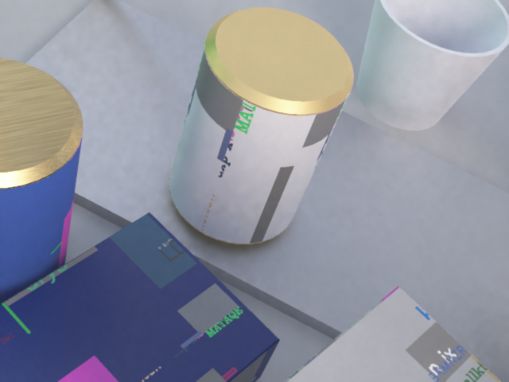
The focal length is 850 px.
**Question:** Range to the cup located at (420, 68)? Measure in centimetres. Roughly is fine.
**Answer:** 52 centimeters

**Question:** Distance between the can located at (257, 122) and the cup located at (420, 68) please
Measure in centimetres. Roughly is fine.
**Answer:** 17 centimeters

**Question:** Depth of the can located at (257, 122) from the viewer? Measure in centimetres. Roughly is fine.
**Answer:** 39 centimeters

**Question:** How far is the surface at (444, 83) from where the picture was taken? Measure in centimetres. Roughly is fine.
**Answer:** 53 centimeters

